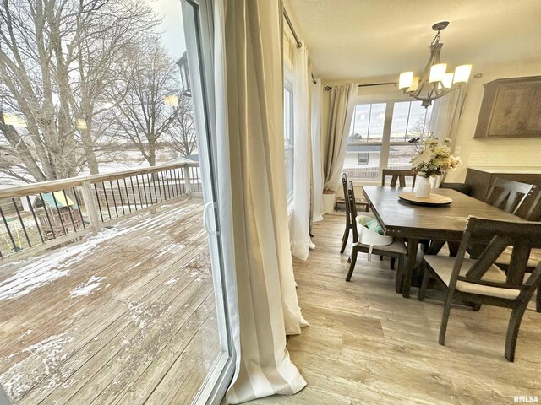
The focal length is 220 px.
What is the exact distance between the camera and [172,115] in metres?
1.07

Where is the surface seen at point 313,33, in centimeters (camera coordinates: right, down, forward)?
(45, -179, 232)

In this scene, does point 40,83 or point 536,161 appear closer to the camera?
point 40,83

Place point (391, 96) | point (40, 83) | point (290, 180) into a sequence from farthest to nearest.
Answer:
point (391, 96), point (290, 180), point (40, 83)

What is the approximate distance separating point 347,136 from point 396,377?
3723mm

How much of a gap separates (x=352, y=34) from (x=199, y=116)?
233 centimetres

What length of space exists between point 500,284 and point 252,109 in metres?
1.69

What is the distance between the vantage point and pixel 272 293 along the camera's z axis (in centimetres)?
118

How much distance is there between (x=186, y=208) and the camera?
179cm

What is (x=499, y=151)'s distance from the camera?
3.53m

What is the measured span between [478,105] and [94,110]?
4.97m

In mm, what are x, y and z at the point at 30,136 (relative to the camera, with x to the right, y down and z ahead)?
(-685, -190, 626)

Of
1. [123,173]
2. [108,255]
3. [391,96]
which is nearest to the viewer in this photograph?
[123,173]

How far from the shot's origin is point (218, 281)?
1205 millimetres

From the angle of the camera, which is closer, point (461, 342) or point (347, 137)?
point (461, 342)

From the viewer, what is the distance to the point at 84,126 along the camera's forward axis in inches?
30.1

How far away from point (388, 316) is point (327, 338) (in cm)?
56

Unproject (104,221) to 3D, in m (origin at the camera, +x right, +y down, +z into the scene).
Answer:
(-0.89, 0.10, 1.17)

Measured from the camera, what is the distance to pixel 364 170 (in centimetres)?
449

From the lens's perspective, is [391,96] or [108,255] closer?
[108,255]

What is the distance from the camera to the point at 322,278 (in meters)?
2.23

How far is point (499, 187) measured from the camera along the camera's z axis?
2355 millimetres

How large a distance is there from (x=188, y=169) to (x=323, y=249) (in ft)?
6.95
